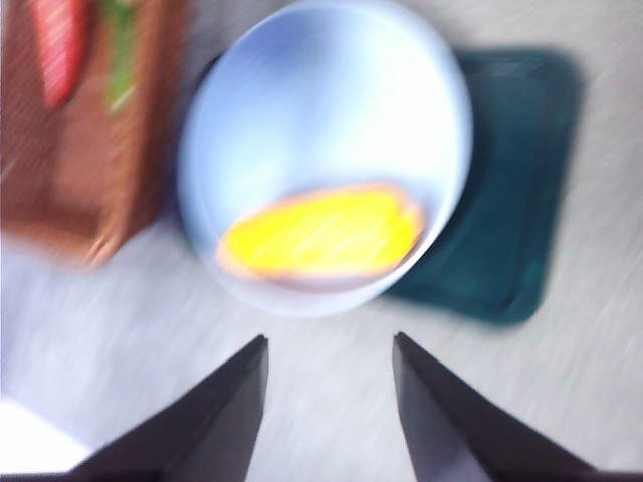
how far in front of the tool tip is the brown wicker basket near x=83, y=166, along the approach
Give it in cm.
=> 31.3 centimeters
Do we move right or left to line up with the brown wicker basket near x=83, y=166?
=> left
